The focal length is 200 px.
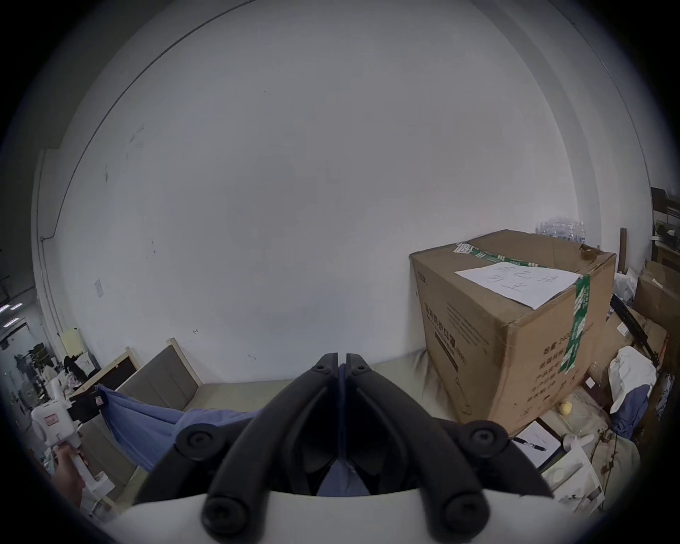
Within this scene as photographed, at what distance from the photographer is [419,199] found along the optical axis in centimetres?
76.7

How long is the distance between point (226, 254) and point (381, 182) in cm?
77.1

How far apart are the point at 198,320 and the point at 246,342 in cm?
33.4

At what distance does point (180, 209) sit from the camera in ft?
2.67

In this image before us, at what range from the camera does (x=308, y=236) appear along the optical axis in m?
0.83

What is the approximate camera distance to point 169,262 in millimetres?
891

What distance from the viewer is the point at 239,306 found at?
0.93 metres

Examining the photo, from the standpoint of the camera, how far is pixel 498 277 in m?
0.40

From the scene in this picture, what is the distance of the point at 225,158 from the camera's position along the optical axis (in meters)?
0.75

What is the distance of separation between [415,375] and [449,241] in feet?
2.02

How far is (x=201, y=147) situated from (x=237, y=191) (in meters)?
0.36

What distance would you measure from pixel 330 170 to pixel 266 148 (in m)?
0.31

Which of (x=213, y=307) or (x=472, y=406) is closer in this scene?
(x=472, y=406)

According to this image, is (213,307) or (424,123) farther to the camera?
(213,307)

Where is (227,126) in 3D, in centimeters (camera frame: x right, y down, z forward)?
(-54.2, -70.3, 70.8)

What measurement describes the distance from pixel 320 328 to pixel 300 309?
0.14m

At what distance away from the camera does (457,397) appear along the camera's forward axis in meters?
0.51

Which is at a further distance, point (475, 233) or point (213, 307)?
point (213, 307)

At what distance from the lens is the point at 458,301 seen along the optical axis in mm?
439

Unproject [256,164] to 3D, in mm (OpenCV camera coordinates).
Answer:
(-367, -474, 757)

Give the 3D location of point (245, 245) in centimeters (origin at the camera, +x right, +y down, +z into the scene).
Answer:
(-42.7, -12.2, 85.0)
